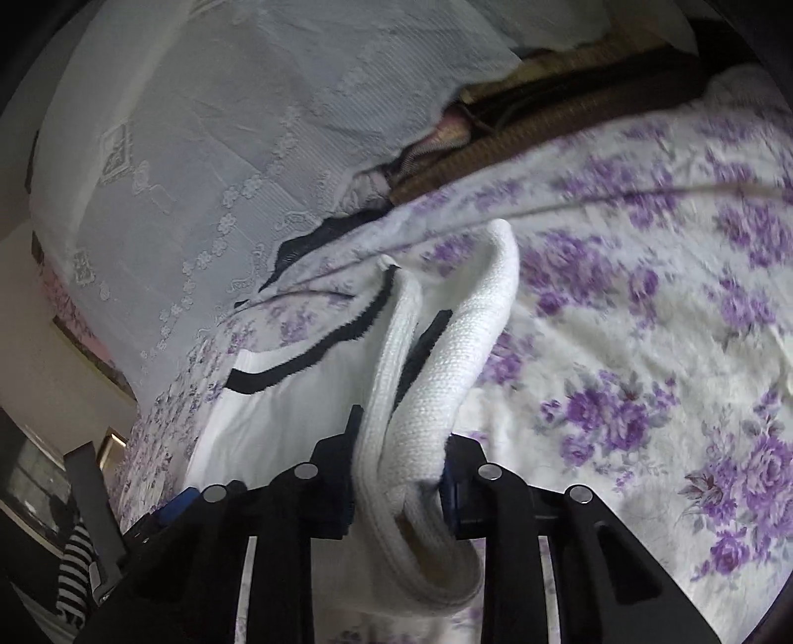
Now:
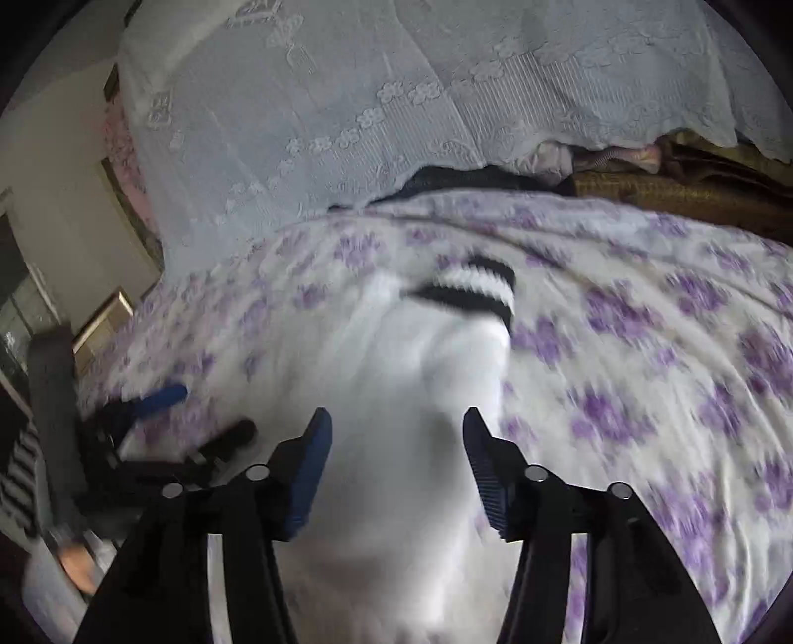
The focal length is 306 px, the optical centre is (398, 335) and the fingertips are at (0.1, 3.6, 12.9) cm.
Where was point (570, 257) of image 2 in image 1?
[350, 283]
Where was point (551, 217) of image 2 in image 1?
[337, 257]
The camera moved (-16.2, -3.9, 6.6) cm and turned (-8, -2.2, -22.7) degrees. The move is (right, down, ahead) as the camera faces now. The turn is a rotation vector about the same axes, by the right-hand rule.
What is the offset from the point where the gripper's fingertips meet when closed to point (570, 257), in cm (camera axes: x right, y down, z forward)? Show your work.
Match in image 1: (350, 283)
Lens distortion: too large to triangulate
Depth ~ 24.0 cm
Right of the camera ~ 15.6 cm
Down from the camera ~ -7.1 cm
Offset = (right, down, depth) - fingertips = (15.6, -7.1, 24.0) - (0.1, 3.6, 12.9) = (15.5, -10.7, 11.1) cm
If I closed now, would that point be between the fingertips? no
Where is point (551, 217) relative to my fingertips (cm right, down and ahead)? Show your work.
Match in image 1: (337, 257)
Lens distortion: too large to triangulate
Depth ~ 26.5 cm
Right of the camera ~ 15.5 cm
Down from the camera ~ -11.9 cm
Offset = (right, down, depth) - fingertips = (15.5, -11.9, 26.5) - (0.1, 3.6, 12.9) = (15.4, -15.5, 13.6) cm
If I closed now, would that point be between the fingertips? no
